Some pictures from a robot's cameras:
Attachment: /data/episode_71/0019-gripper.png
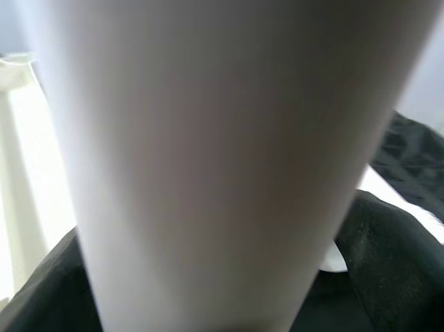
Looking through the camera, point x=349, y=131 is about 6.2cm away.
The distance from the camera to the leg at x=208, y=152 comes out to 5.9cm.
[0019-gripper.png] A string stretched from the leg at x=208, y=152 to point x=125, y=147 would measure 1.9cm.
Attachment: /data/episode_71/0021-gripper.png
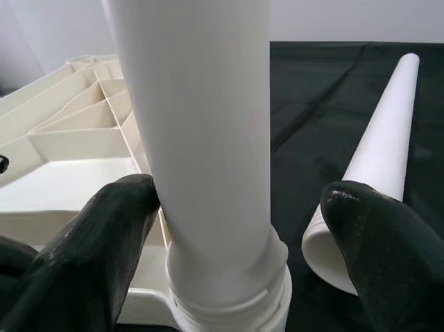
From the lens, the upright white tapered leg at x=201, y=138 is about 6.8cm away.
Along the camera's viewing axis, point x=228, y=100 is 6.5cm out.
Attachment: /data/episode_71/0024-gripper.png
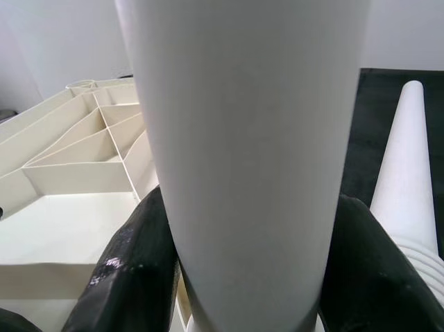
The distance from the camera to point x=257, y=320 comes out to 6.1cm.
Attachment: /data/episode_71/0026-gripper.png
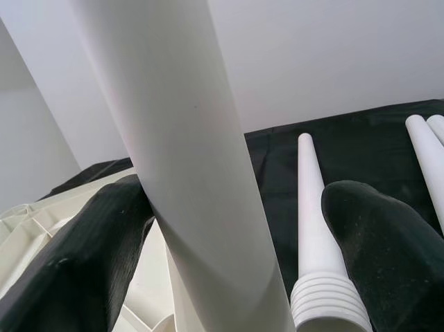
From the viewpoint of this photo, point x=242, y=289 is 8.5cm away.
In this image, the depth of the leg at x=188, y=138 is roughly 7.0cm.
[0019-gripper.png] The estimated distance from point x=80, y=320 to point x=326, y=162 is 6.7cm.
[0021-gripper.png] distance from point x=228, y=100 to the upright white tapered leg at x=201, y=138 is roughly 1.1cm
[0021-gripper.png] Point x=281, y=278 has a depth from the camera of 10.6cm.
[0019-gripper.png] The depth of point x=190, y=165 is 6.2cm.
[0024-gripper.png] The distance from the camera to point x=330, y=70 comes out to 5.3cm.
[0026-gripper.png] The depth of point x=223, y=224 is 7.8cm.
